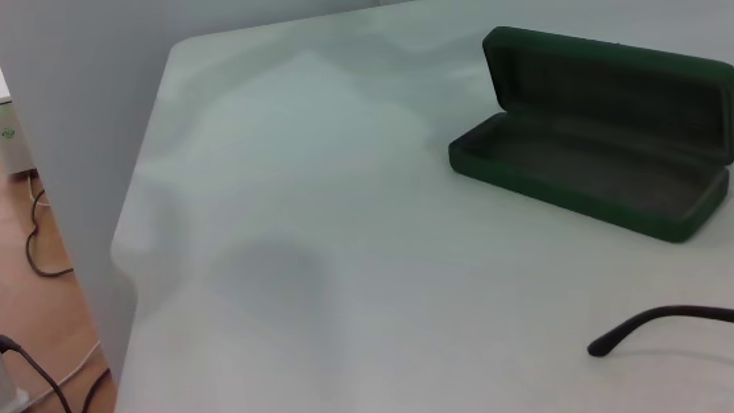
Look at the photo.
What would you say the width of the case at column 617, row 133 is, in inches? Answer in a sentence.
From the image, the width of the case at column 617, row 133 is estimated at 4.1 in.

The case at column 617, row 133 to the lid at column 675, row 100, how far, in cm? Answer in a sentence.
The case at column 617, row 133 and the lid at column 675, row 100 sit about 5.0 cm from each other.

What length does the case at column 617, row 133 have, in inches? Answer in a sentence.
The estimate for the length of the case at column 617, row 133 is 6.3 in.

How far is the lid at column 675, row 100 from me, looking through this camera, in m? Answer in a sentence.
The estimated depth of the lid at column 675, row 100 from the camera is 0.468 m.

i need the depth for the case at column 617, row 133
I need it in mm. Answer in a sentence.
Relative to the camera, the case at column 617, row 133 sits at a depth of 508 mm.

